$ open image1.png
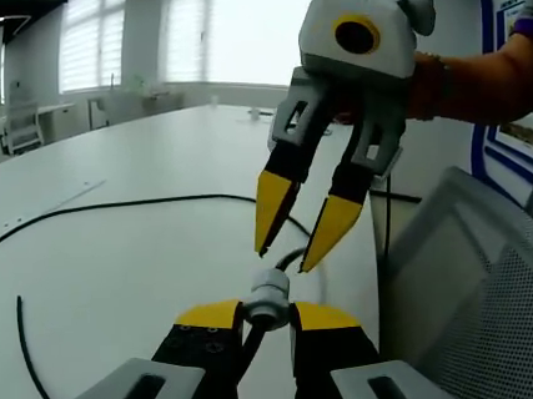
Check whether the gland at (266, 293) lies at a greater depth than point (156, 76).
No.

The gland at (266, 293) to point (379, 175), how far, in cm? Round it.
10 cm.

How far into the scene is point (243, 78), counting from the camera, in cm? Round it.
251 cm.

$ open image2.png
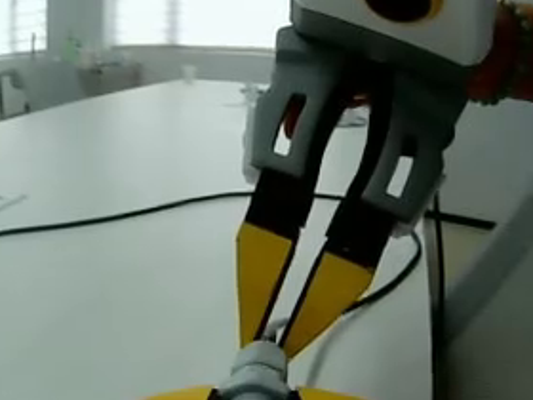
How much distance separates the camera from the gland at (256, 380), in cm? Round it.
11 cm.

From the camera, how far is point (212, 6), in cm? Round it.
256 cm.

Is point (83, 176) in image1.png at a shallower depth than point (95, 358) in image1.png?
No.

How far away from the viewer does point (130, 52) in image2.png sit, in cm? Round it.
284 cm.

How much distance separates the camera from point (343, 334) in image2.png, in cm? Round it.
33 cm.

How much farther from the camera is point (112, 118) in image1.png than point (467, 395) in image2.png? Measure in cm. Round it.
122 cm.

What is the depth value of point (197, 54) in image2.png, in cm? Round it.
267 cm.

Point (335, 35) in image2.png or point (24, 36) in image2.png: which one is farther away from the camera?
Point (24, 36) in image2.png.

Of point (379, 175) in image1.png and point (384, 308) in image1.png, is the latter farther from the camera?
Yes.

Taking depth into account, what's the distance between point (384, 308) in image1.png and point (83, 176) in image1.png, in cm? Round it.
69 cm.

